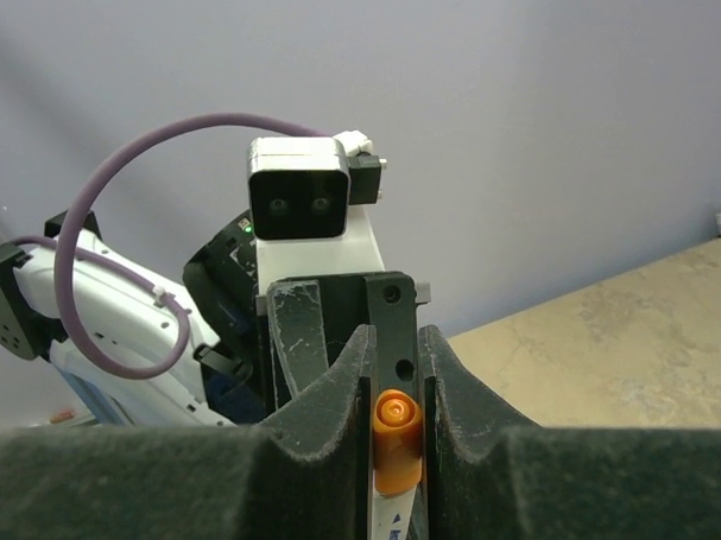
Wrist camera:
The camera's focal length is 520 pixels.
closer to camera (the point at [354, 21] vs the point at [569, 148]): the point at [354, 21]
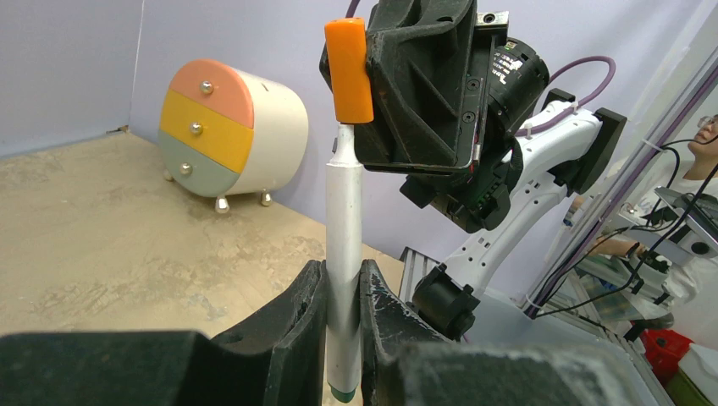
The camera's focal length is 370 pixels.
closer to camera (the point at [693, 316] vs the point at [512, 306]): the point at [512, 306]
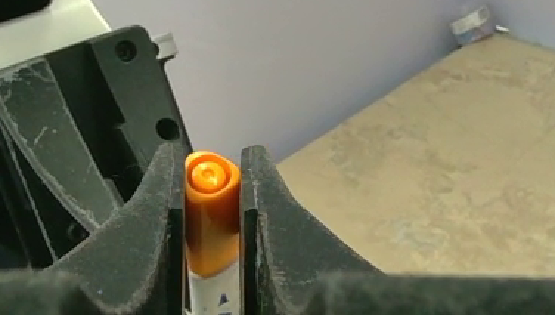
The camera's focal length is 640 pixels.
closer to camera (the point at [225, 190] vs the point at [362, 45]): the point at [225, 190]
